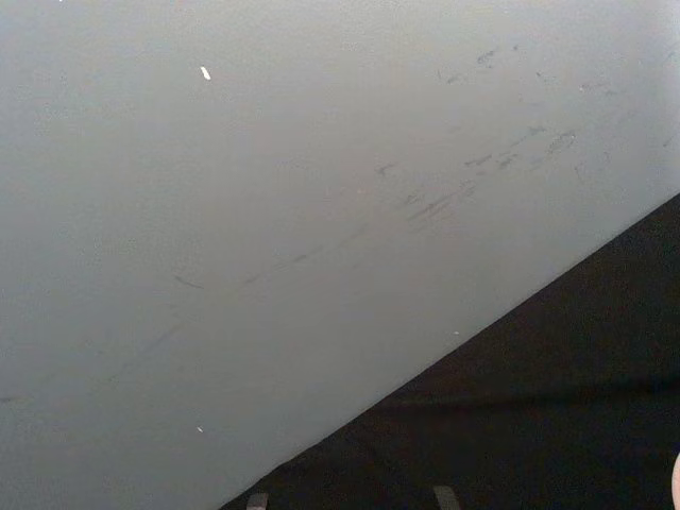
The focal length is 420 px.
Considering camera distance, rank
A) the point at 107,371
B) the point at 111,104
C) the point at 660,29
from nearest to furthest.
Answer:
1. the point at 111,104
2. the point at 107,371
3. the point at 660,29

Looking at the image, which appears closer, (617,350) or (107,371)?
(107,371)

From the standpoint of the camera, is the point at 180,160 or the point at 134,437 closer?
the point at 180,160

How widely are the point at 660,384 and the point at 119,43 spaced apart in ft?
1.887

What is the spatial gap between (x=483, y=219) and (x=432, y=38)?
19.7cm

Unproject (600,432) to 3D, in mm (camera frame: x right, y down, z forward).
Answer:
(239, 170, 383)

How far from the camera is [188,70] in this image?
1.113ft

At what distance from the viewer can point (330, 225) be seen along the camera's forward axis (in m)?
0.411

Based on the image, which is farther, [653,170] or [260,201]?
[653,170]

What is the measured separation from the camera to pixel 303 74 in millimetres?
371

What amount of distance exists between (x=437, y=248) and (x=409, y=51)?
201mm

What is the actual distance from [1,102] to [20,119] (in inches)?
0.59

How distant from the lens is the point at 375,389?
0.469 meters

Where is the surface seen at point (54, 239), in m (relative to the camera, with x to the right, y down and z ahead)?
(-0.231, -0.007, 0.334)

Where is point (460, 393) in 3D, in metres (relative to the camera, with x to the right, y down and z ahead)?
(0.122, 0.149, 0.429)

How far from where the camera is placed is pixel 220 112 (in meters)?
0.355

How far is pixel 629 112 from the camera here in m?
0.507

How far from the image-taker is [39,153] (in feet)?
1.042

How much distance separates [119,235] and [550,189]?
18.12 inches

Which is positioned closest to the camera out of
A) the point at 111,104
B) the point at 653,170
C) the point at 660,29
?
the point at 111,104

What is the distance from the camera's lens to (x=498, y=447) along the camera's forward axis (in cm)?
38.3

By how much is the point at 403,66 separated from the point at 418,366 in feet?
1.055

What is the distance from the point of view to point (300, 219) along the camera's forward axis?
39.9cm
